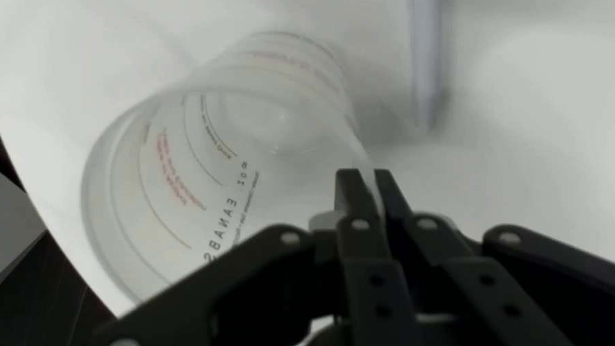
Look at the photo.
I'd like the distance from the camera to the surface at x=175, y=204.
204mm
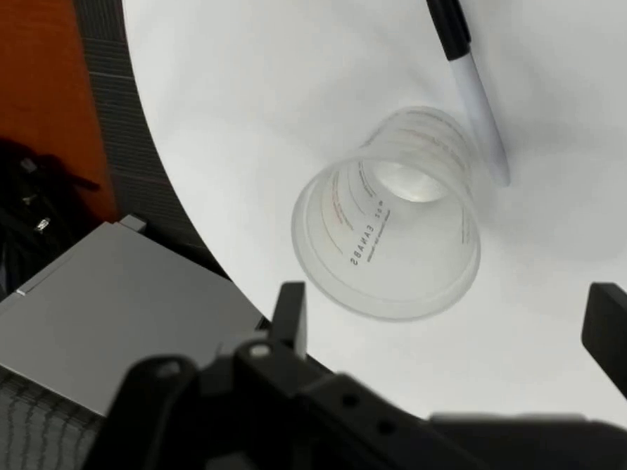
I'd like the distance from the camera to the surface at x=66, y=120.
1361mm
